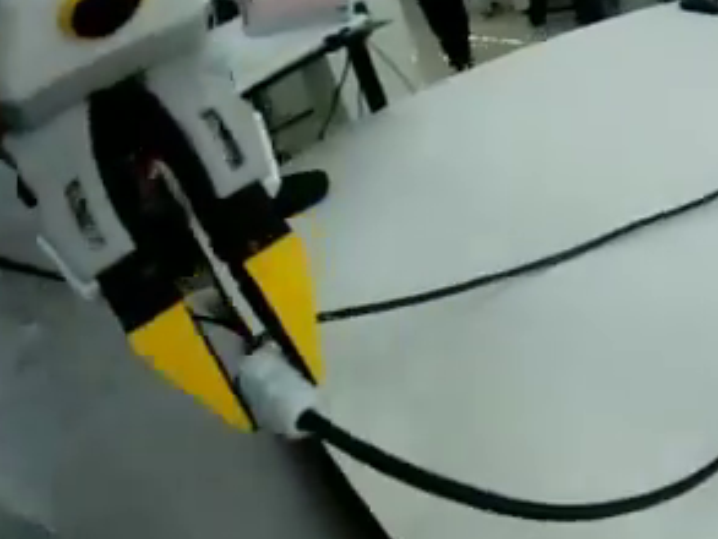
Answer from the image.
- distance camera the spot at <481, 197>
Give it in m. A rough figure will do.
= 0.47
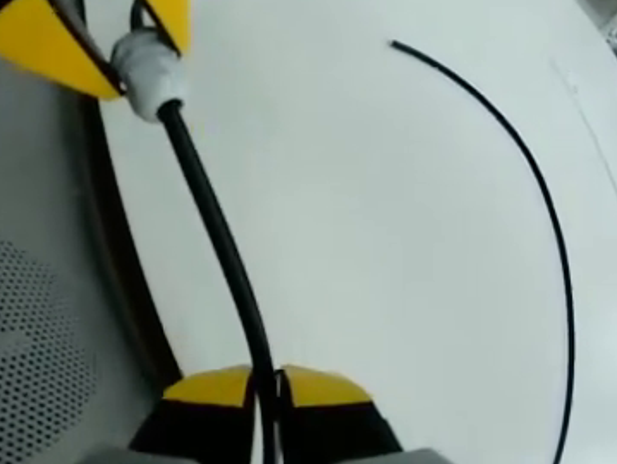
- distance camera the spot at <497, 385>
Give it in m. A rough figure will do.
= 0.23
